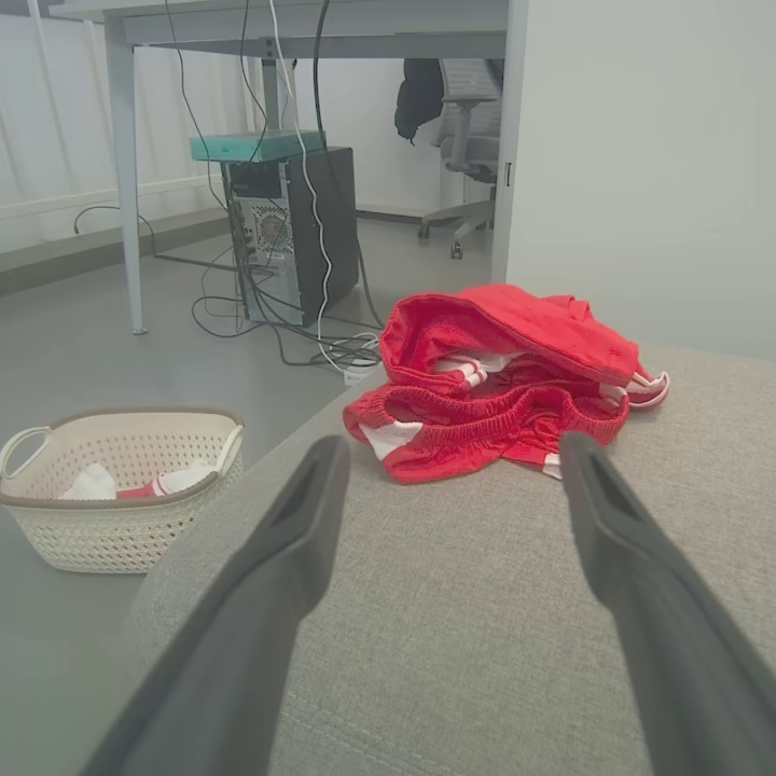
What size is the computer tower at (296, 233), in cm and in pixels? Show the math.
True span ≈ 46.6 cm
Edge pixels: (286, 157), (309, 324)
Span in the image = √((309 − 286)² + (324 − 157)²) = 169 px
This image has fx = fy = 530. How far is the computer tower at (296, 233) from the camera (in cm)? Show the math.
Depth = focal length × true span ÷ span in the image = 530 × 46.6 ÷ 169 = 146.1 cm
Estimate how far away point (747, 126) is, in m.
0.706
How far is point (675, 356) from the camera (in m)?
0.531
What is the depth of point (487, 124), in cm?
247.5
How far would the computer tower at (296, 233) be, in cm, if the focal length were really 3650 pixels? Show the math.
Depth = focal length × true span ÷ span in the image = 3650 × 46.6 ÷ 169 = 1006.4 cm
